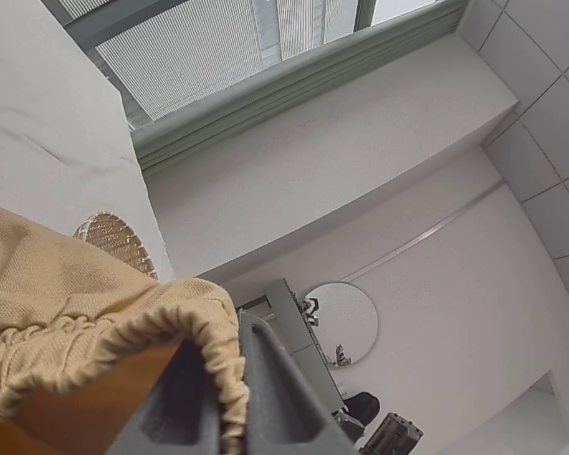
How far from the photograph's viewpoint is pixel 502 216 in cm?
275.9

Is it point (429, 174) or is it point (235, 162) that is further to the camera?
point (429, 174)

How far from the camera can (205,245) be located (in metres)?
2.027

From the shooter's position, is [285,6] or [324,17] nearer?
[285,6]

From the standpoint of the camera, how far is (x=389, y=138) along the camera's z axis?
2.156 metres

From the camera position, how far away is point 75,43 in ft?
3.142

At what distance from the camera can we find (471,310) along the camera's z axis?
8.631ft

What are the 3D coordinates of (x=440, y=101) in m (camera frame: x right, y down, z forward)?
(1.196, -0.870, 2.208)

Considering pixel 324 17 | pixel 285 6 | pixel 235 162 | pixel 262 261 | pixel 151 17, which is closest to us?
pixel 151 17

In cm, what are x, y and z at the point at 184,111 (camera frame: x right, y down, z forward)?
(-57.1, -66.2, 172.2)

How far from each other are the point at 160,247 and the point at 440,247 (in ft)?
7.761

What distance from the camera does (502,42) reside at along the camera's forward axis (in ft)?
6.486

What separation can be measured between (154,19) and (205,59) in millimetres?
420

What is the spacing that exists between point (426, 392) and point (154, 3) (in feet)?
10.449

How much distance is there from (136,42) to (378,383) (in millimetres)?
2844

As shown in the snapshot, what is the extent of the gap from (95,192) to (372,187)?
68.03 inches

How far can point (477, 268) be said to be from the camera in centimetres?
268.4

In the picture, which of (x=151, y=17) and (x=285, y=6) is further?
(x=285, y=6)

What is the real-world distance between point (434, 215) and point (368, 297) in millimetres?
895

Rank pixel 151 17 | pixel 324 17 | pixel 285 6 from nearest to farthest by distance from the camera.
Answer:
pixel 151 17 → pixel 285 6 → pixel 324 17

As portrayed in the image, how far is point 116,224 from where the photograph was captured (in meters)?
0.667

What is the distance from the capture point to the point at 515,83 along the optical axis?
6.910 feet

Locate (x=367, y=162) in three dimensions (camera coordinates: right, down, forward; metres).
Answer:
(0.560, -0.417, 2.129)
